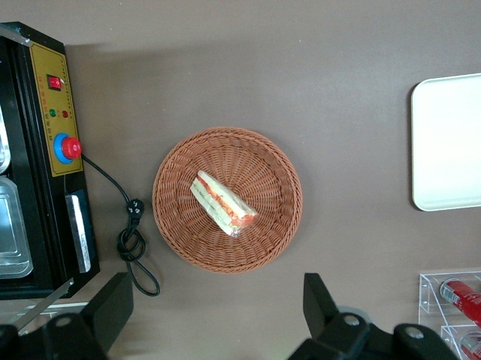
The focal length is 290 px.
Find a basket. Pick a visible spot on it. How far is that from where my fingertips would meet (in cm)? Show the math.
Where the fingertips would meet: pixel (220, 277), depth ~ 16.3 cm
Basket: pixel (241, 157), depth ~ 58.9 cm
Ahead = object depth - fingertip depth = 58.9 - 16.3 = 42.6 cm
Right of the fingertips ~ 1.0 cm
Down from the fingertips ~ -10.5 cm
Total distance = sqrt(ahead**2 + right**2 + down**2) = sqrt(42.6**2 + 1.0**2 + (-10.5)**2) = 43.9 cm
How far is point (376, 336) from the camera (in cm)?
10.2
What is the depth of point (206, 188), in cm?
55.3
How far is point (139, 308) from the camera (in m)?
0.674
